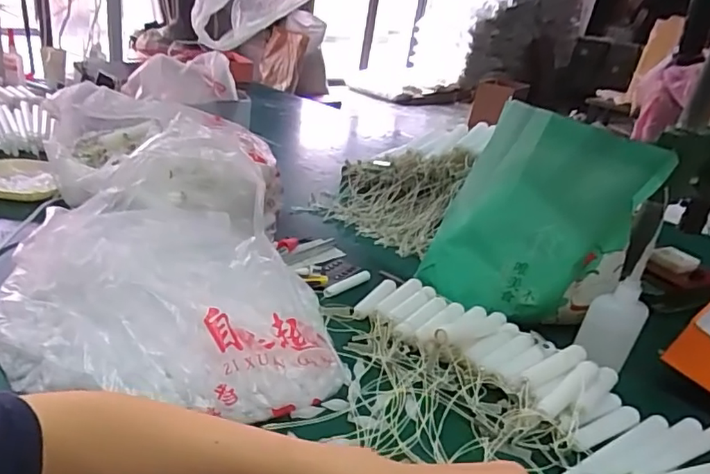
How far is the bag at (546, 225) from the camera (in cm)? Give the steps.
Edge pixels: (594, 126), (490, 310)
True span ≈ 24.0 cm
Span in the image = √((594 - 490)² + (310 - 126)²) = 211 px
Focal length ≈ 550 px
Depth = focal length × true span / span in the image = 550 × 24.0 / 211 = 62.6 cm
